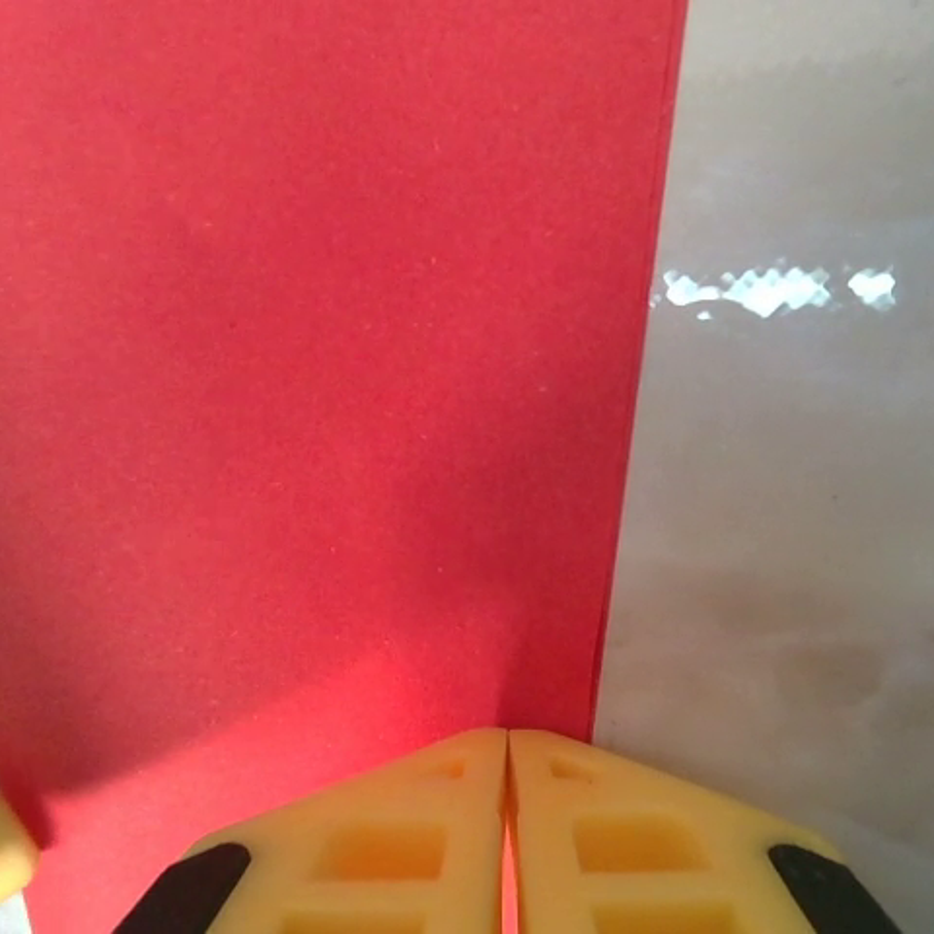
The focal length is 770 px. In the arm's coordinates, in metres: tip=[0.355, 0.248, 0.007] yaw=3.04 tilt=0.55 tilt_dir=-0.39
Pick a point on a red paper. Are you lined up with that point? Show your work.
Red paper: pixel (269, 287)
Where the gripper would land: (515, 764)
Error right in the picture ≈ -0.027 m
Error up in the picture ≈ 0.057 m
Picture right, in the arm's axes = (cos(yaw), sin(yaw)) = (cos(3.04), sin(3.04)) = (-0.995, 0.101)
Picture up, in the arm's axes = (-sin(yaw), cos(yaw)) = (-0.101, -0.995)
Move = error right × picture right + error up × picture up = -0.027 × (-0.995, 0.101) + 0.057 × (-0.101, -0.995) = (0.021, -0.059) m
Goal = tip + move = (0.355, 0.248) + (0.021, -0.059) = (0.376, 0.189) m
Distance to move = √(0.021² + (-0.059)²) = 0.063 m
Lined up (within 0.02 m)? 0.063 ≥ 0.02, so no
